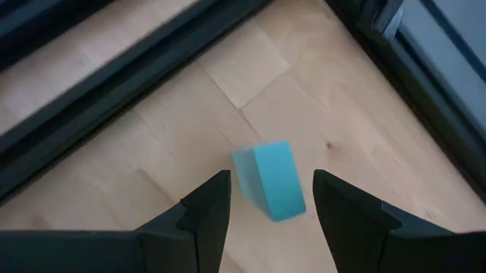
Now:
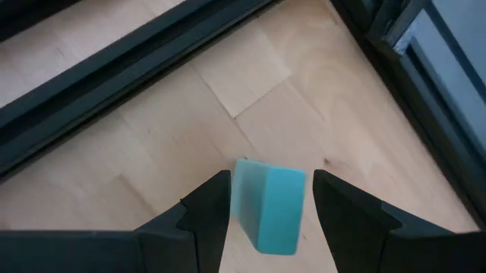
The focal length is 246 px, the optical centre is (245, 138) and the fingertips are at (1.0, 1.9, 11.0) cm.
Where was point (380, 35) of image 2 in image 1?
[370, 23]
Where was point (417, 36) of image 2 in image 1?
[405, 22]
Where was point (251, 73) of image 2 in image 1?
[253, 68]
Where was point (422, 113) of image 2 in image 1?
[419, 96]
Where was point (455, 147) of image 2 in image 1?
[454, 127]
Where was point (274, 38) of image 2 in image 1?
[272, 34]
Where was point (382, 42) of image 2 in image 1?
[372, 30]
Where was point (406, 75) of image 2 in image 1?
[399, 61]
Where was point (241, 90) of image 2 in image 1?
[245, 84]
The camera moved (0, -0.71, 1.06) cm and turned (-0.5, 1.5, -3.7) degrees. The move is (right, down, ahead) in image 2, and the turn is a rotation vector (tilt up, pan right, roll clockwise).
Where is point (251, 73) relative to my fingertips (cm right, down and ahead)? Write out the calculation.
In image 1: (253, 68)
Lens distortion: small
Without the rotation = (253, 68) rotated by (0.5, -1.5, 3.7) degrees = (251, 66)
Shift in y = 66 − 73 = -7 px, too small to triangulate
Depth by eye ≈ 13.7 cm
Right of the camera = (x − centre x) × depth ÷ focal length = (251 − 245) × 13.7 ÷ 246 = 0.3 cm
Down from the camera = (y − centre y) × depth ÷ focal length = (73 − 138) × 13.7 ÷ 246 = -3.6 cm
Offset = (right, down, depth) − fingertips = (0.3, -3.6, 13.7) − (1.0, 1.9, 11.0) = (-0.7, -5.5, 2.7) cm
Between the fingers? no
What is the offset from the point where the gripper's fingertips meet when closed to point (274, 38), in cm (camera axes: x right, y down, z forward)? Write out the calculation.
In image 1: (272, 34)
Lens distortion: small
Without the rotation = (272, 34) rotated by (0.5, -1.5, 3.7) degrees = (272, 34)
Shift in y = 34 − 38 = -4 px, too small to triangulate
Depth by eye ≈ 14.0 cm
Right of the camera = (x − centre x) × depth ÷ focal length = (274 − 245) × 14.0 ÷ 246 = 1.7 cm
Down from the camera = (y − centre y) × depth ÷ focal length = (38 − 138) × 14.0 ÷ 246 = -5.7 cm
Offset = (right, down, depth) − fingertips = (1.7, -5.7, 14.0) − (1.0, 1.9, 11.0) = (0.7, -7.6, 3.0) cm
Between the fingers? no
